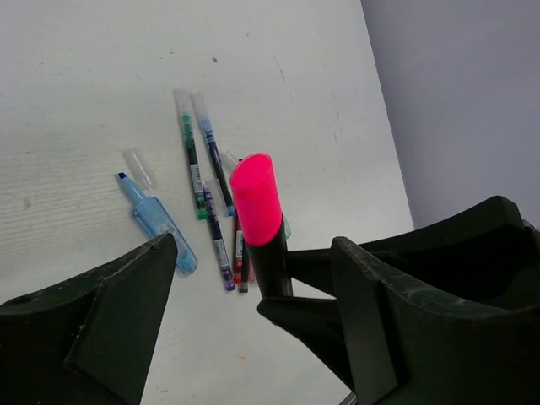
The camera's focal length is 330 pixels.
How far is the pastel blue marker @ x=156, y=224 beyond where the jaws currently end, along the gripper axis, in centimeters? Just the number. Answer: 10.0
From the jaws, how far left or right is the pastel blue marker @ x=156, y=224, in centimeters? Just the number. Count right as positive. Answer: -9.6
